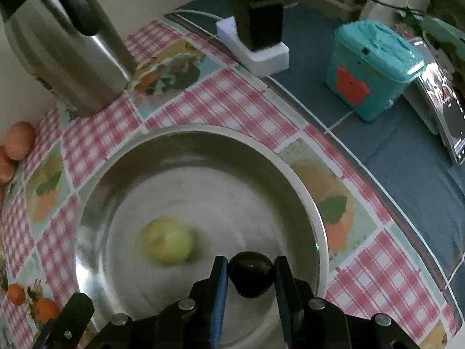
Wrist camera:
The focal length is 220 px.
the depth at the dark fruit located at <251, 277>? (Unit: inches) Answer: ~4.5 inches.
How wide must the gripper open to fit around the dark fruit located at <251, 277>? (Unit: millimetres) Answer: ~25 millimetres.
